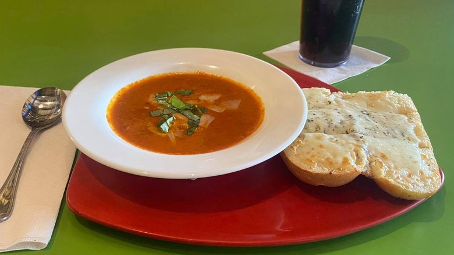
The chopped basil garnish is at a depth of 589 millimeters.
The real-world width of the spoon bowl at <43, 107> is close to 49 millimeters.
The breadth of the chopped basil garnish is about 47 millimeters.
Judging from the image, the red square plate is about 295 millimeters long.
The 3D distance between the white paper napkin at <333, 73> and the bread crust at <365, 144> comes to 198 millimeters.
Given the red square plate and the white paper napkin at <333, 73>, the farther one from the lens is the white paper napkin.
